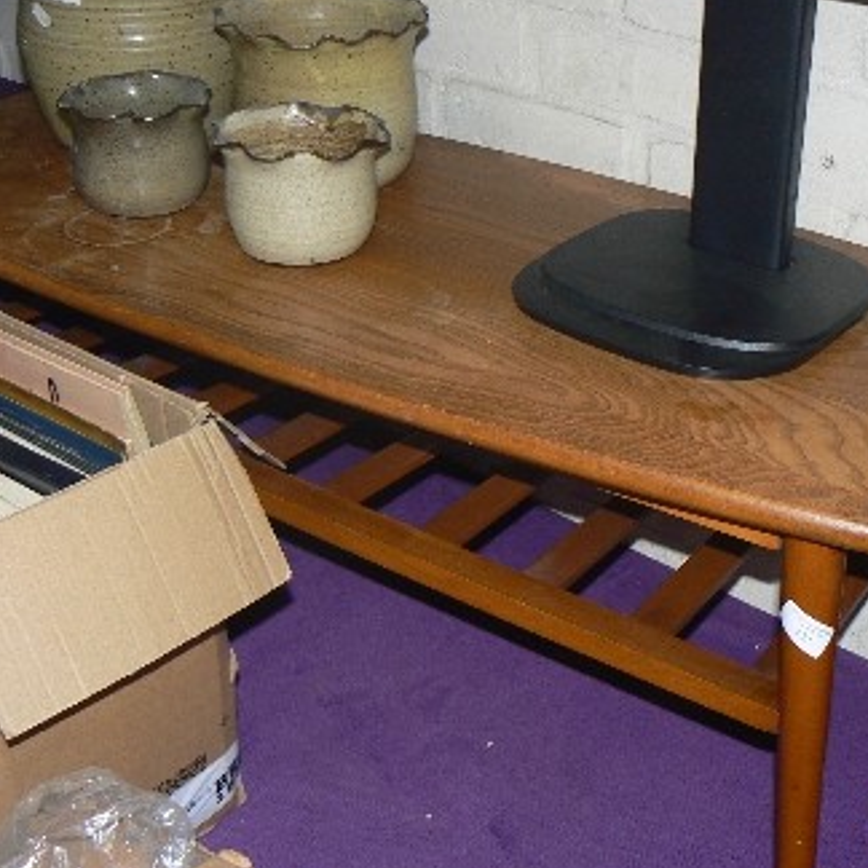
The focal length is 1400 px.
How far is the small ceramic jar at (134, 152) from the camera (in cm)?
136.7
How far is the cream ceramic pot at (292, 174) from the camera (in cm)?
127.1
